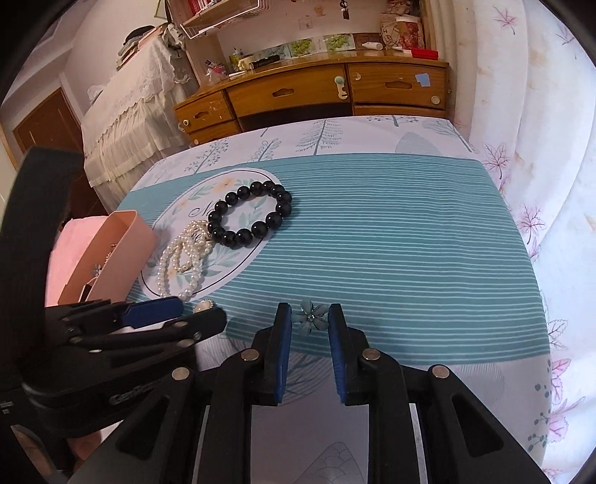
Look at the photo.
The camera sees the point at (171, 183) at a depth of 35.9cm.
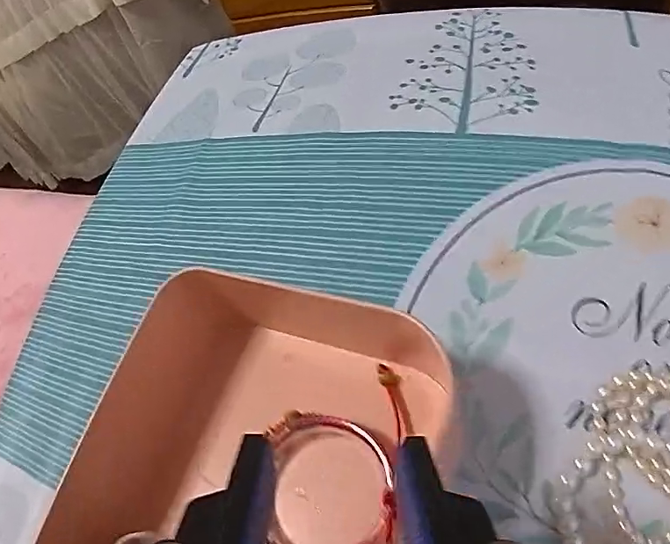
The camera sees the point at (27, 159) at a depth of 152.9cm.
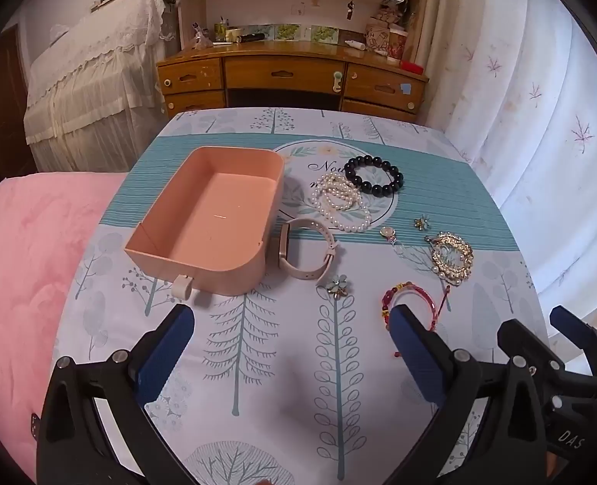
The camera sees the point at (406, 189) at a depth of 32.4cm.
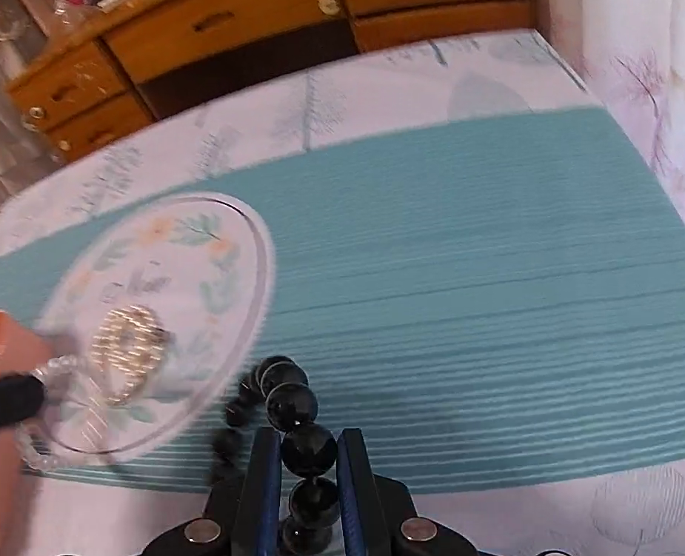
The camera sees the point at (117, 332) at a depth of 25.9cm.
